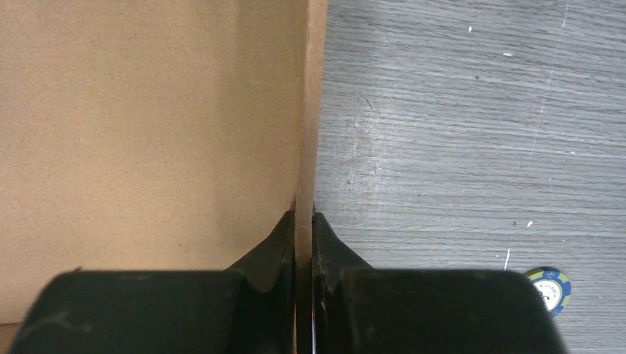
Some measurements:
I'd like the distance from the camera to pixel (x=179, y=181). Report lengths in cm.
The depth of pixel (x=179, y=181) is 13.9 centimetres.
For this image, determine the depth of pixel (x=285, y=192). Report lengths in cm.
Pixel (x=285, y=192) appears at a camera distance of 14.6 centimetres.
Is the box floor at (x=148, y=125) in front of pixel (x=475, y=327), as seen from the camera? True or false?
False
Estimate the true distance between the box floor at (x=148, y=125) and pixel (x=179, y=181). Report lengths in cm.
Between the box floor at (x=148, y=125) and pixel (x=179, y=181), the distance is 2.6 centimetres.
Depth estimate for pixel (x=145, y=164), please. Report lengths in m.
The distance between the lens and pixel (x=145, y=164) is 0.136 metres.
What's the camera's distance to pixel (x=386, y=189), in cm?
The depth of pixel (x=386, y=189) is 15.6 centimetres.
